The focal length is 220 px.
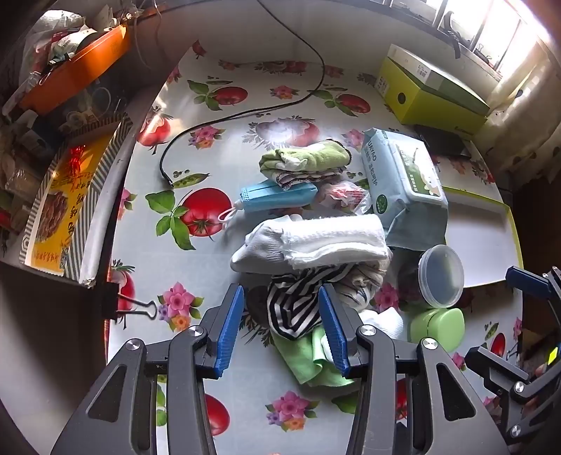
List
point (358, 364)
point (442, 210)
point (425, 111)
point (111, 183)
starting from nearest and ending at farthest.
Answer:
point (358, 364), point (442, 210), point (111, 183), point (425, 111)

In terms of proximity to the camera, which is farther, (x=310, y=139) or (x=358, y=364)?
(x=310, y=139)

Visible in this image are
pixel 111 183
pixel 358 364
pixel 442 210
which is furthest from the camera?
pixel 111 183

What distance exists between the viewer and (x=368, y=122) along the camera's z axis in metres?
0.34

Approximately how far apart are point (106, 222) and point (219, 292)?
0.23 metres

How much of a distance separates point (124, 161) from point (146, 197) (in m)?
0.13

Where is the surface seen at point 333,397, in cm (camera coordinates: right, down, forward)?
(6.3, 18.7, 18.9)

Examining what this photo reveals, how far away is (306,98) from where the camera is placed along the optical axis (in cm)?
35.3

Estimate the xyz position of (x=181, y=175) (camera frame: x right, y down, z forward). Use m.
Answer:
(-0.139, -0.085, 0.278)

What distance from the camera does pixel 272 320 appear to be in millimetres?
199

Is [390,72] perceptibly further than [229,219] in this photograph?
Yes

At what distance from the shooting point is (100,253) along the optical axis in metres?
0.25

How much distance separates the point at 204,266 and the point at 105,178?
26.3cm

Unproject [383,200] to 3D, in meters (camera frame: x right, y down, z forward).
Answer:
(0.127, -0.042, 0.239)

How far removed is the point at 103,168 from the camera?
267 millimetres

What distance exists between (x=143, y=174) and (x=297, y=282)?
10.60 inches

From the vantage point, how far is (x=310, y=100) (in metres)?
0.35

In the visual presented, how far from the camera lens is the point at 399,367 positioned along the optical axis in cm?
6.1

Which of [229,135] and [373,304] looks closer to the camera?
[373,304]

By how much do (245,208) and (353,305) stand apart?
0.16 meters

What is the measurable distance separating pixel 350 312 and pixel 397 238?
17.2 centimetres

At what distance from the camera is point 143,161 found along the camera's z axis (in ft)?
0.89

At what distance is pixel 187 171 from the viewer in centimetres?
28.1
